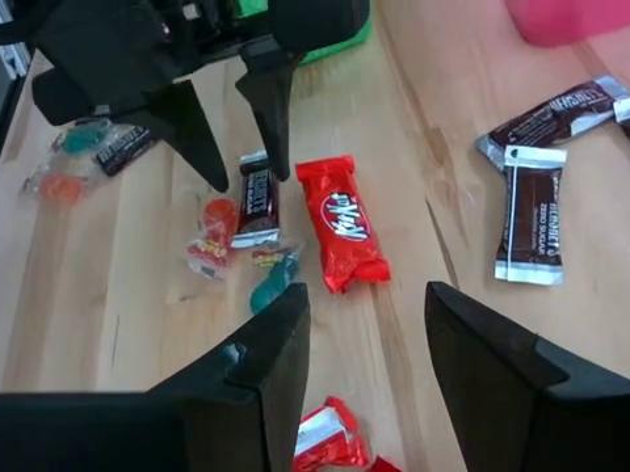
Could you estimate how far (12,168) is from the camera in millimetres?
397

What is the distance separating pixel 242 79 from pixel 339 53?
143 millimetres

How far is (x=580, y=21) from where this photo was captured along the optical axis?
0.844ft

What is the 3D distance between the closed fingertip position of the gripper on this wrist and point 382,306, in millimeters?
126

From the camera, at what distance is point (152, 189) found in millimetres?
328

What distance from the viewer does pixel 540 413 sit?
5.8 cm

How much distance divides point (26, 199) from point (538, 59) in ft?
1.35

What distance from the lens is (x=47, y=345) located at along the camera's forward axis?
29.0cm

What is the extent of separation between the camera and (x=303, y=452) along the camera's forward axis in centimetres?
18.4

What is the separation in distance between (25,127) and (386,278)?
15.45 inches

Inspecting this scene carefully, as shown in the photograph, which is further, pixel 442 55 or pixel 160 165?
pixel 160 165

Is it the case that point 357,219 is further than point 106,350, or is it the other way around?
point 106,350

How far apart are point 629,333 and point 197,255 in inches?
9.43

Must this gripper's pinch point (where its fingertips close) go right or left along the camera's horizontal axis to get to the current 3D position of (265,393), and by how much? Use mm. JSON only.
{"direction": "left", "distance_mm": 23}

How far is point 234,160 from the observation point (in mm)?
316

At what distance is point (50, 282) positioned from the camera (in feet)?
1.04

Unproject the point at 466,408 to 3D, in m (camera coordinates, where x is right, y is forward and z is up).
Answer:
(0.030, 0.082, -0.034)

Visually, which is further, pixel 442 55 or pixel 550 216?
pixel 442 55

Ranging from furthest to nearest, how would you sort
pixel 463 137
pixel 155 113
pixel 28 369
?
pixel 28 369 > pixel 463 137 > pixel 155 113

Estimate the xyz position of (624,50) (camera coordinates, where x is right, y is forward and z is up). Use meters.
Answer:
(0.196, 0.256, 0.117)

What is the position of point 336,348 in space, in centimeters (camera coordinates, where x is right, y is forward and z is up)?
(1.2, 22.8, -6.0)

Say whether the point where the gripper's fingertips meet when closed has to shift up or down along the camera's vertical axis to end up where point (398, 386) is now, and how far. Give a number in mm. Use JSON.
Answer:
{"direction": "down", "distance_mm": 57}

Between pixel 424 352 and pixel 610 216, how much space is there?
0.12m

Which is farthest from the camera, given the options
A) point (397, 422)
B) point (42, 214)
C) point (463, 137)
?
point (42, 214)

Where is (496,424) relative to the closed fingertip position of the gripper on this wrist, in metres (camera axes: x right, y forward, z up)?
(0.015, -0.038, -0.014)

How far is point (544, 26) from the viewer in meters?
0.26

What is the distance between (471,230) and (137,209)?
23.8cm
